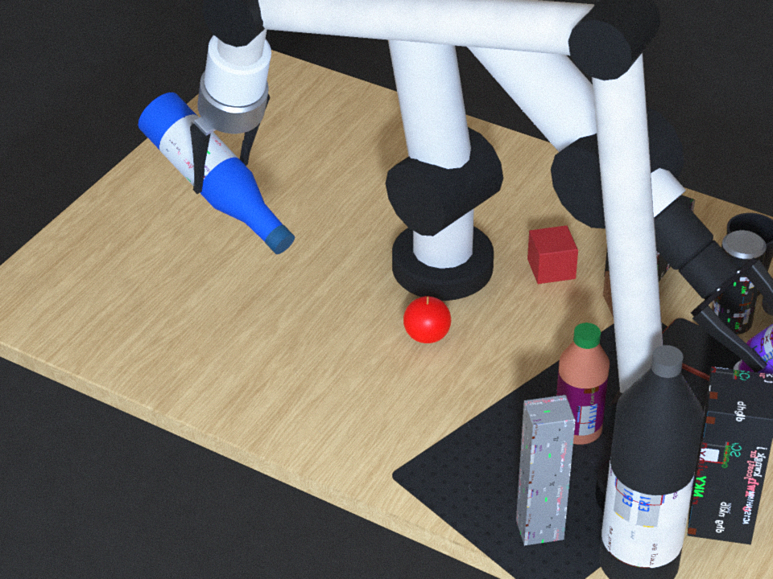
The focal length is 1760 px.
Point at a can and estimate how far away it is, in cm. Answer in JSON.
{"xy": [741, 292], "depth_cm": 215.5}
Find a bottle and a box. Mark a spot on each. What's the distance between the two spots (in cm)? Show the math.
Bottle: pixel (584, 381), depth ≈ 199.8 cm
Box: pixel (544, 469), depth ≈ 187.1 cm
Difference across the image ≈ 10.4 cm
Depth difference = 199.8 - 187.1 = 12.7 cm
Total distance = sqrt(difference across the image^2 + depth difference^2) = sqrt(10.4^2 + 12.7^2) = 16.4 cm
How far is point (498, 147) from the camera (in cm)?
250.6
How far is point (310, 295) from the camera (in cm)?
226.8
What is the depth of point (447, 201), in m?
2.148
